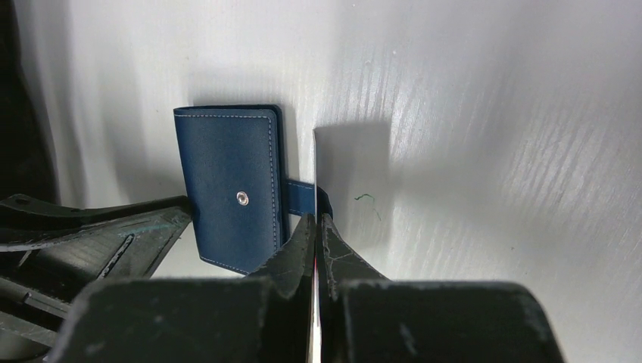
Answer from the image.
Measured from the camera, the closer of the spot at pixel (542, 189) and the spot at pixel (227, 235) is the spot at pixel (542, 189).
The spot at pixel (562, 243) and the spot at pixel (603, 197) sit about 0.024 m from each other.
The camera is separated from the spot at pixel (603, 197) by 0.123 m.
The depth at the spot at pixel (345, 205) is 0.179 m.
Along the camera's viewing axis, the spot at pixel (362, 111) is 0.159 m out.
